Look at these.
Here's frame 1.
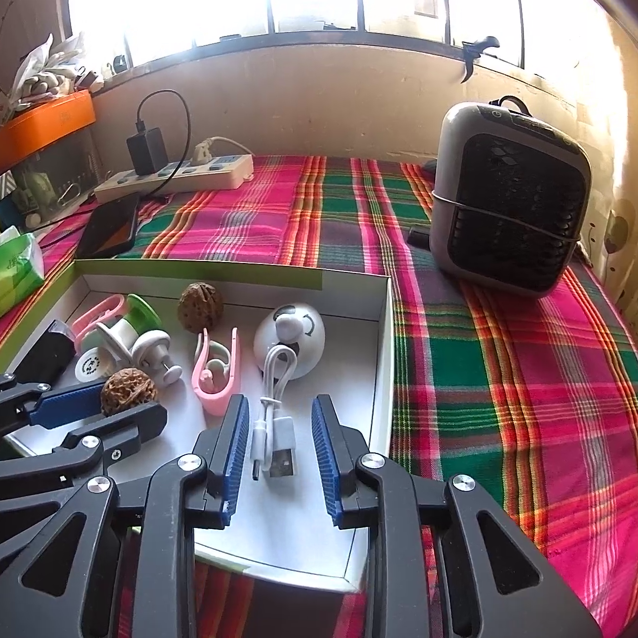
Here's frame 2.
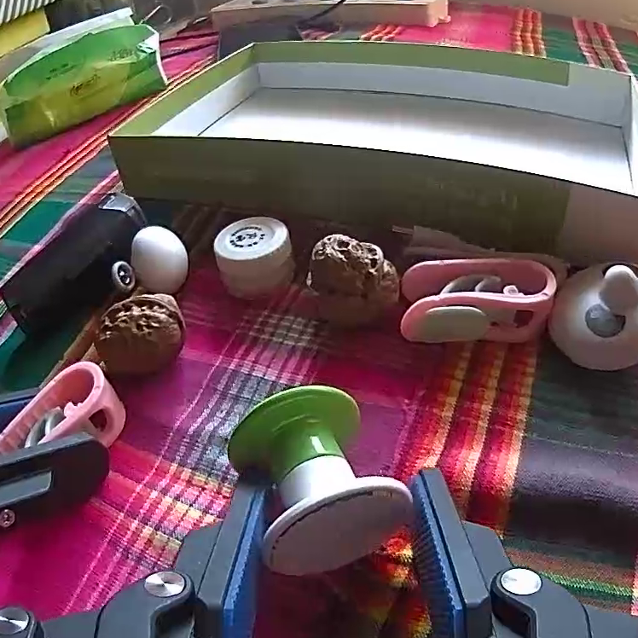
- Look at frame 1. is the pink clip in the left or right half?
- Left
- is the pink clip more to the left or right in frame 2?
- Right
